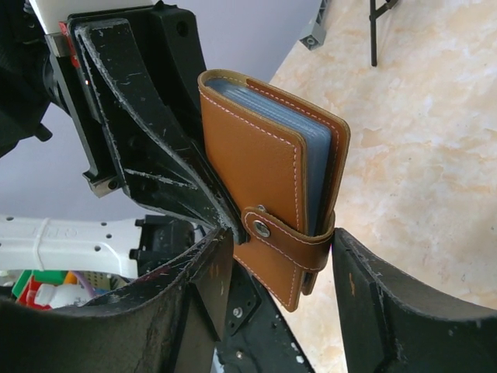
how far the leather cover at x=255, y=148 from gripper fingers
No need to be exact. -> 0.04 m.
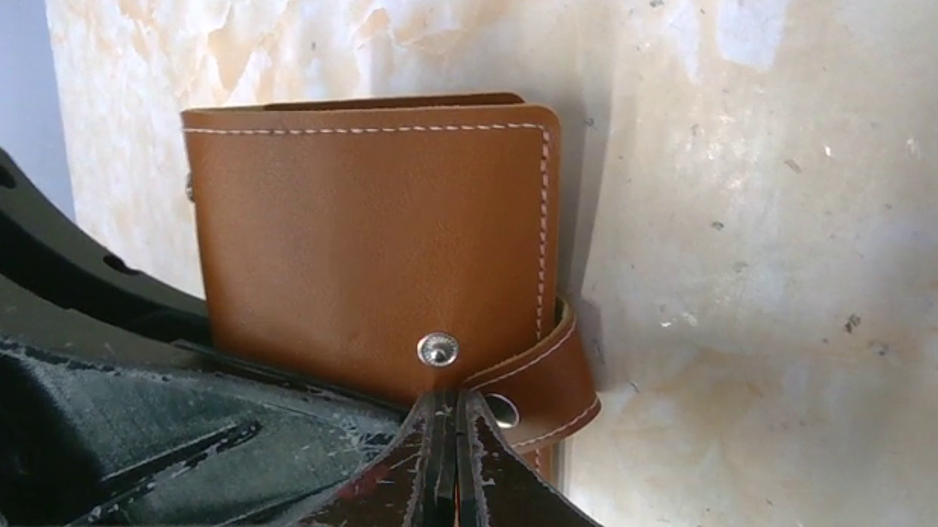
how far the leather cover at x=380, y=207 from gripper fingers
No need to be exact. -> 0.05 m.
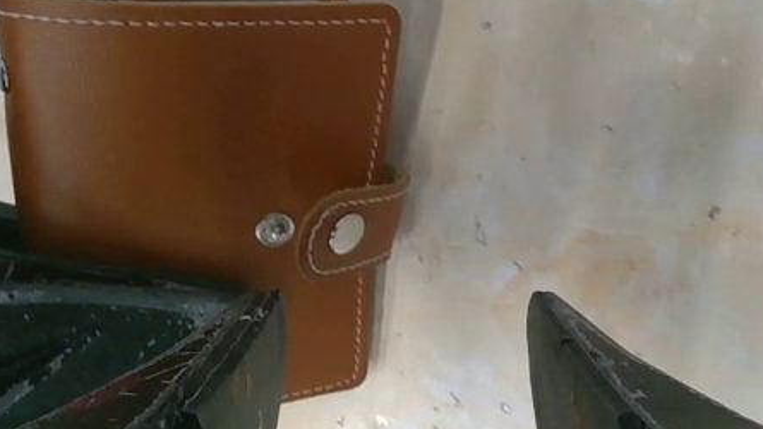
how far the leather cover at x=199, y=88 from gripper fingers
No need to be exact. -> 0.06 m.
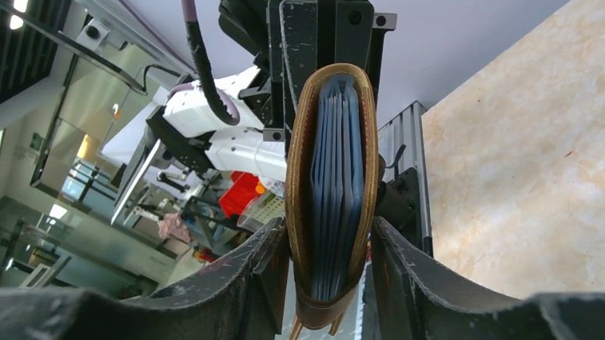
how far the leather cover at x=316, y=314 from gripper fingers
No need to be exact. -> 0.04 m.
